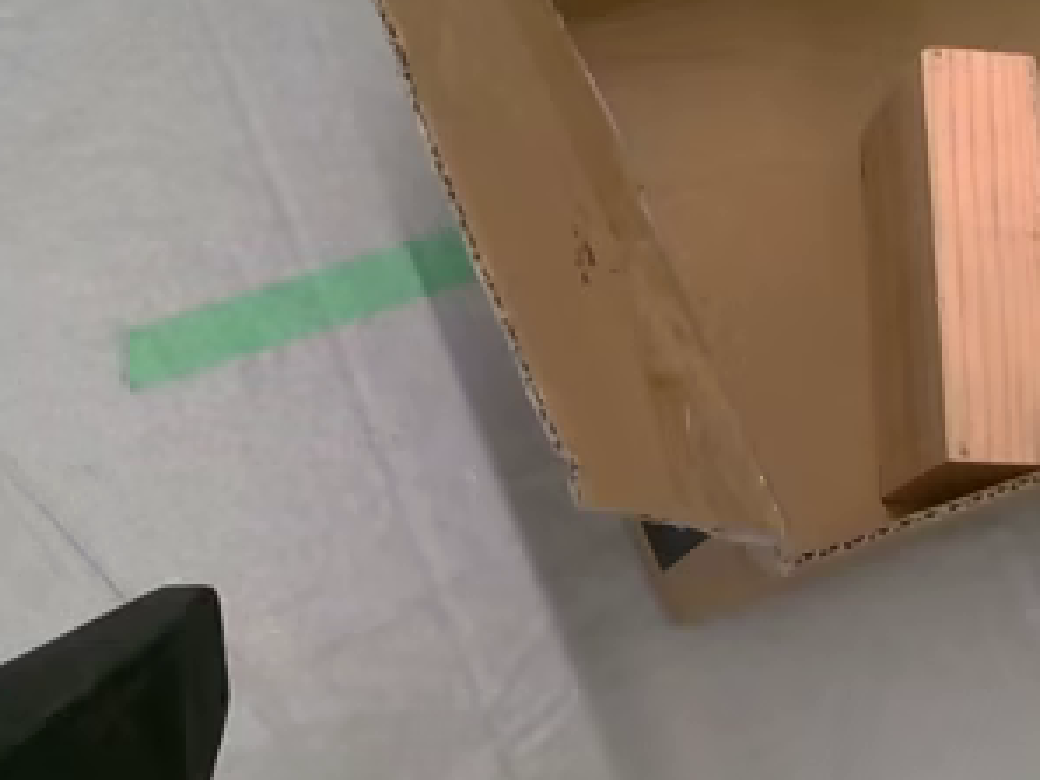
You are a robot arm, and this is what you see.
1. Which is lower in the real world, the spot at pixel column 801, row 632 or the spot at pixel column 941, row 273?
The spot at pixel column 801, row 632.
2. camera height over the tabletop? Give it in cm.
Approx. 39 cm.
